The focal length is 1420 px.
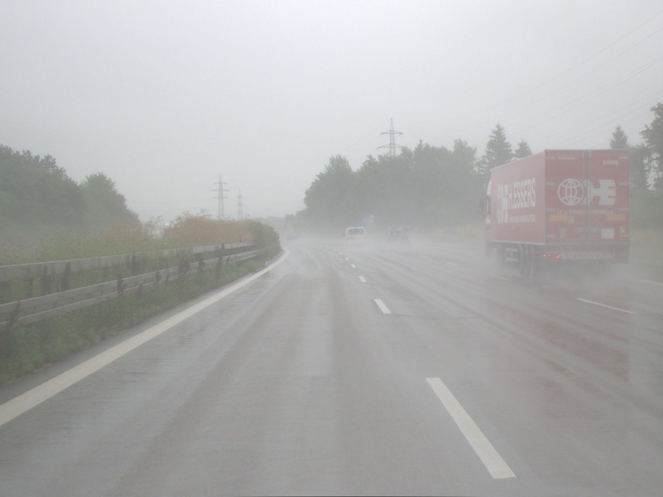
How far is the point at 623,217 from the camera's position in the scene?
42430mm

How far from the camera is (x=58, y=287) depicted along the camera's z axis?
18642 millimetres

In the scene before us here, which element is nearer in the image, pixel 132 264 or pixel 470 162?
pixel 132 264

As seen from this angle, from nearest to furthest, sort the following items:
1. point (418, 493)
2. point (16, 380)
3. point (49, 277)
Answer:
1. point (418, 493)
2. point (16, 380)
3. point (49, 277)

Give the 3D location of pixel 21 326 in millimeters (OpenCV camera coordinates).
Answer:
(-3359, 834, 15427)

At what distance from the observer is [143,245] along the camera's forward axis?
3059 cm

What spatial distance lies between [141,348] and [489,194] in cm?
2495

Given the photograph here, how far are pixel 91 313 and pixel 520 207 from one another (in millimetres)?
23950

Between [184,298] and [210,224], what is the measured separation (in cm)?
2197

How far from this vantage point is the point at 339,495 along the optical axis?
8314 mm

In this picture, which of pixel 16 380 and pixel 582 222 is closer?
pixel 16 380

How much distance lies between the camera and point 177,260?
32921 millimetres

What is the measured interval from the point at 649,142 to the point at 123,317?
2337 centimetres

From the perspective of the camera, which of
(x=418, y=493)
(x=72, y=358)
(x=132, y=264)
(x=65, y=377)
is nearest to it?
(x=418, y=493)

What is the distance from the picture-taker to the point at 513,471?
9133 millimetres

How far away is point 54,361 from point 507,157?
2785 centimetres

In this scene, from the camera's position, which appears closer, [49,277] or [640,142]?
[49,277]

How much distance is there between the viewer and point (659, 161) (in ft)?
138

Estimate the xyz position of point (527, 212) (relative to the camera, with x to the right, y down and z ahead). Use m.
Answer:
(5.90, -1.08, 42.60)

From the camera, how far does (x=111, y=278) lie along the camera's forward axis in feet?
75.1

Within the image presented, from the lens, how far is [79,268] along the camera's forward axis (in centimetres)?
1981

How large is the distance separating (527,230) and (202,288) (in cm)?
1257

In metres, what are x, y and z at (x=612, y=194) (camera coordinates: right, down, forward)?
(8.41, -1.62, 42.38)
